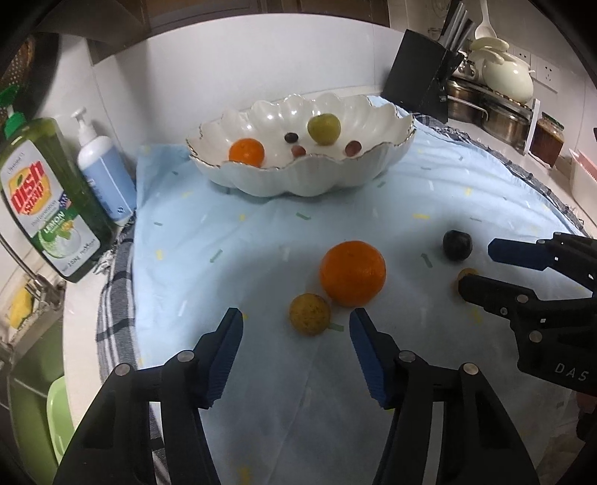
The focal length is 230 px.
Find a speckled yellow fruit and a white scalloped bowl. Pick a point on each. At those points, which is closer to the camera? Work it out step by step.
Speckled yellow fruit: at (309, 313), depth ≈ 13.6 cm
White scalloped bowl: at (298, 178), depth ≈ 17.8 cm
Depths: 13.6 < 17.8
Closer to the camera: speckled yellow fruit
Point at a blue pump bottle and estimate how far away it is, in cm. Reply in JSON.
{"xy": [106, 175], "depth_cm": 20.5}
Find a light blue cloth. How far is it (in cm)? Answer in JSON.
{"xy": [261, 231], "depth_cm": 20.9}
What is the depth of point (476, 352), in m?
0.11
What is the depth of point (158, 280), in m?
0.18
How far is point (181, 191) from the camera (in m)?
0.28
